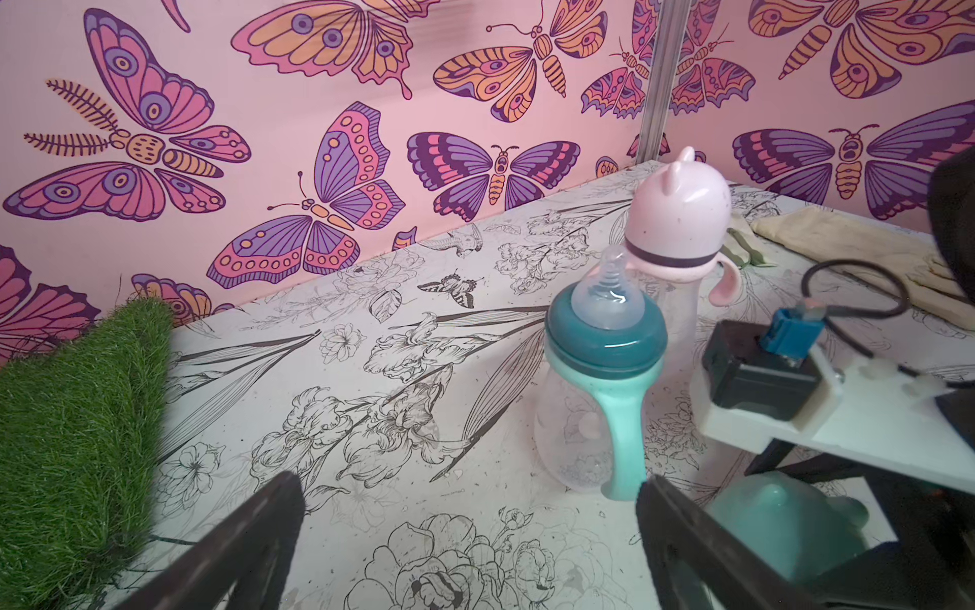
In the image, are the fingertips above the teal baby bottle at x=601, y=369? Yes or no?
No.
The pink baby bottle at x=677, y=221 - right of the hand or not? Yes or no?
Yes.
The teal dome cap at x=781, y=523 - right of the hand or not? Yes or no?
Yes.
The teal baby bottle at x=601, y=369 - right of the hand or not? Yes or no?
Yes.
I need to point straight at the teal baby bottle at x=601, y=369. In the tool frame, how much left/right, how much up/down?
It's 6.9 cm right and 2.6 cm down.
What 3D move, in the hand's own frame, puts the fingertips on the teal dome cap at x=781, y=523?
Shift 16.8 cm right, 9.7 cm down and 5.1 cm forward.
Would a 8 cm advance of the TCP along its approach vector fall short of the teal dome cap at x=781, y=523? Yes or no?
No.
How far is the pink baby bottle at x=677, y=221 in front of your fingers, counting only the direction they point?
Roughly 17.5 cm ahead of the tips.
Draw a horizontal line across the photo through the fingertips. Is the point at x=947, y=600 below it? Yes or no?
Yes.
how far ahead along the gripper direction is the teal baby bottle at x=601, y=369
The teal baby bottle at x=601, y=369: 8.4 cm.
